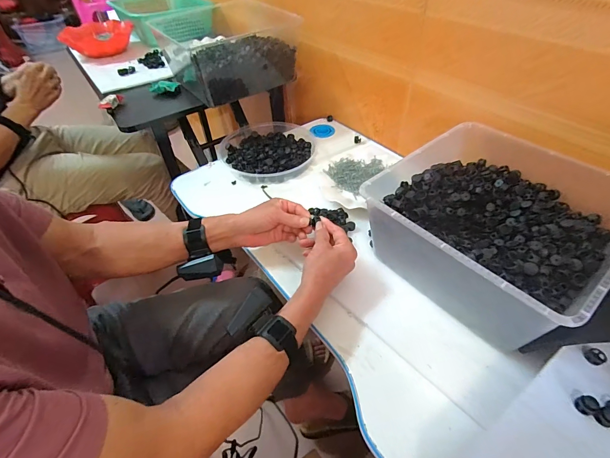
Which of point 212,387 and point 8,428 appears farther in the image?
point 212,387

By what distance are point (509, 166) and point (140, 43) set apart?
1288 mm

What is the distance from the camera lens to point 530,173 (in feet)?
1.88

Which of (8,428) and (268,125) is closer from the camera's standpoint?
(8,428)

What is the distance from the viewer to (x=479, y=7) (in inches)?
20.31

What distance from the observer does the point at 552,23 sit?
17.99 inches

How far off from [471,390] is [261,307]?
0.29 m

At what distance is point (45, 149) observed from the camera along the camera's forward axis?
3.384 feet

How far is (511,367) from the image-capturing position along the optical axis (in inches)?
17.43

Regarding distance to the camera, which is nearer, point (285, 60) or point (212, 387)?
point (212, 387)

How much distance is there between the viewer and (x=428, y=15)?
59.6 centimetres

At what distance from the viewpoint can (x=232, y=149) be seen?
0.83 meters

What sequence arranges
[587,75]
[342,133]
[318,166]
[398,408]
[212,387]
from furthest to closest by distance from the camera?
1. [342,133]
2. [318,166]
3. [587,75]
4. [398,408]
5. [212,387]

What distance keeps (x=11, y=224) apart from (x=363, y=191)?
18.08 inches

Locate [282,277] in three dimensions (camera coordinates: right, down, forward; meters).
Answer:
(-0.039, 0.084, 0.571)

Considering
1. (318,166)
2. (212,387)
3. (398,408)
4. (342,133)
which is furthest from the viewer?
(342,133)

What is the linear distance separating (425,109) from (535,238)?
0.35 m

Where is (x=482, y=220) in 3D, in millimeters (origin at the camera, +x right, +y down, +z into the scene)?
(297, -14, 557)

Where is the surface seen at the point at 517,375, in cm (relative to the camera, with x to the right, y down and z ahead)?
(27.8, 19.2, 43.5)

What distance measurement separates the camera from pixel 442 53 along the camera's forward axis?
0.61 meters

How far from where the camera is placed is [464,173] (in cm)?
57.4

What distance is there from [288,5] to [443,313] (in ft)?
2.77

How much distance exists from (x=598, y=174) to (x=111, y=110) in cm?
99.5
